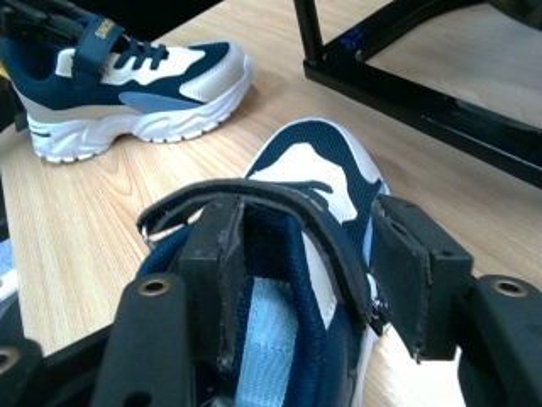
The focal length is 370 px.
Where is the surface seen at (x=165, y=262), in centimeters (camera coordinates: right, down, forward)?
(-2.7, 1.5, 9.5)

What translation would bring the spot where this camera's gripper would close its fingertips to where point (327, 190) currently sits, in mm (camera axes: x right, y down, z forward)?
(15, -14, 56)

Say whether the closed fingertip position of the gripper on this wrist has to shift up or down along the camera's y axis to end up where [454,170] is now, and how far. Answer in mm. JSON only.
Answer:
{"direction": "up", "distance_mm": 28}

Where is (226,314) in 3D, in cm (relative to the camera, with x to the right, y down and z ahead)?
(-0.9, 2.3, 7.6)

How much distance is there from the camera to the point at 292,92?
318 millimetres

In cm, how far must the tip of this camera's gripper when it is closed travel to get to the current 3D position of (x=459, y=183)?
14.2

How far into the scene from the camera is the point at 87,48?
274mm

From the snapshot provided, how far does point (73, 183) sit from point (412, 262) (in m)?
0.323

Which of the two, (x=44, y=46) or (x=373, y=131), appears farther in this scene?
(x=44, y=46)

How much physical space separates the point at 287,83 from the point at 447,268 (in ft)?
0.934

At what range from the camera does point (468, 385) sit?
2.67 inches

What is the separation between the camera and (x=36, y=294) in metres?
0.252

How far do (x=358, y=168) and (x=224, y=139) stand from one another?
152 millimetres

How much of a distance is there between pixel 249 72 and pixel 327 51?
71mm

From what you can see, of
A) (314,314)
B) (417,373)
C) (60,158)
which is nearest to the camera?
(314,314)

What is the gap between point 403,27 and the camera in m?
0.321

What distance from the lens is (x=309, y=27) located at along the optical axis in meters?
0.292

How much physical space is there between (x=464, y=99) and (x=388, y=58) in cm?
8.3

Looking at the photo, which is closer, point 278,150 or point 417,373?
point 417,373

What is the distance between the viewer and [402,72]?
292mm

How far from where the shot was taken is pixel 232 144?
29.5 cm

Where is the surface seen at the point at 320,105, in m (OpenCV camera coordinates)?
(0.040, -0.078, 0.294)

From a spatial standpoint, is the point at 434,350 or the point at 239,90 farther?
the point at 239,90

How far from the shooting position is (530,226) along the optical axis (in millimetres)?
183

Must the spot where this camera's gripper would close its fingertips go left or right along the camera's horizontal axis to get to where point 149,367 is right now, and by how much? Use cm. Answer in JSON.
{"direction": "left", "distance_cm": 2.7}

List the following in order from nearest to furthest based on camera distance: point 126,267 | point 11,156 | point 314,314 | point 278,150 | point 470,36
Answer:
1. point 314,314
2. point 278,150
3. point 126,267
4. point 470,36
5. point 11,156

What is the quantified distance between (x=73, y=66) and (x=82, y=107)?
0.124 ft
